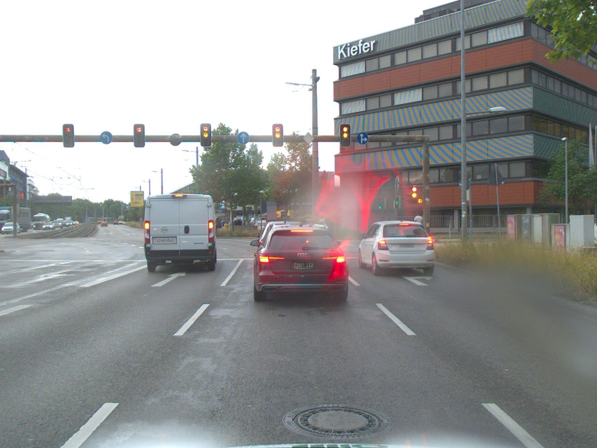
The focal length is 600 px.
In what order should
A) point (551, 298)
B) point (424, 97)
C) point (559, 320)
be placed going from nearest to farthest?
point (559, 320) < point (551, 298) < point (424, 97)

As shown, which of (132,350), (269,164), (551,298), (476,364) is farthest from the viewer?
(269,164)

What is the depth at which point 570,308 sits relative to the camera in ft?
34.2

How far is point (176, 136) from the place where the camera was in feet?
95.0

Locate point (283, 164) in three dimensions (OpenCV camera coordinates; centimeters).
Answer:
(-132, -508, 5401)

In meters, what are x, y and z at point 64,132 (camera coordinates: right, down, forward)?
(-10.96, -4.08, 28.38)

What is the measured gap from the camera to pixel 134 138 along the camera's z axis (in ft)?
94.0

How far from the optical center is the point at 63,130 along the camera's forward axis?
92.8 feet

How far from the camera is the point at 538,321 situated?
29.4ft

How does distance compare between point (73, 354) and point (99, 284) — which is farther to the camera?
point (99, 284)

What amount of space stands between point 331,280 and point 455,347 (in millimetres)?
3582

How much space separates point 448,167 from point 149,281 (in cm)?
4784

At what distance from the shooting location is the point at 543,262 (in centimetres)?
1466

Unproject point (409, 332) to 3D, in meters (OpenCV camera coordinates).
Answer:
(1.50, 1.39, 8.12)

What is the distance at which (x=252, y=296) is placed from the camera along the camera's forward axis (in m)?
10.6

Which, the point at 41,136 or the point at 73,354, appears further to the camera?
the point at 41,136

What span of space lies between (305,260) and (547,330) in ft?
13.5

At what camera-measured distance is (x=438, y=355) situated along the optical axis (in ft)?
22.6

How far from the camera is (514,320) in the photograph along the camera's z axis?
921 cm

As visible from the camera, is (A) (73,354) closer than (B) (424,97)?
Yes

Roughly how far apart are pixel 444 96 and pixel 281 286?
5217cm

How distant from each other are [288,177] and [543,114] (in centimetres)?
2381

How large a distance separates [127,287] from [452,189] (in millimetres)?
48399
